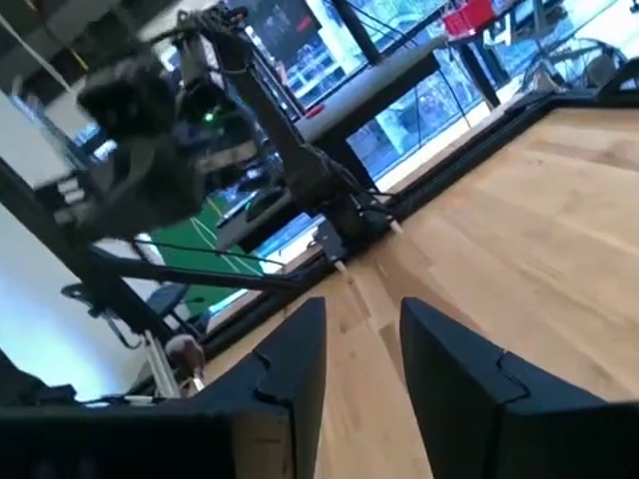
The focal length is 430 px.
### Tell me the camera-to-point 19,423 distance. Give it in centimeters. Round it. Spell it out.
three centimetres

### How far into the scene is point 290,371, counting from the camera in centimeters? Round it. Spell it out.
seven centimetres

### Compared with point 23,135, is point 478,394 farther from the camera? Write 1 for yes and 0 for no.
0

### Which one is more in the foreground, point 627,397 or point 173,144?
point 627,397

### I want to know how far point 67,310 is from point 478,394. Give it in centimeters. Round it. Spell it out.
three hundred forty-seven centimetres

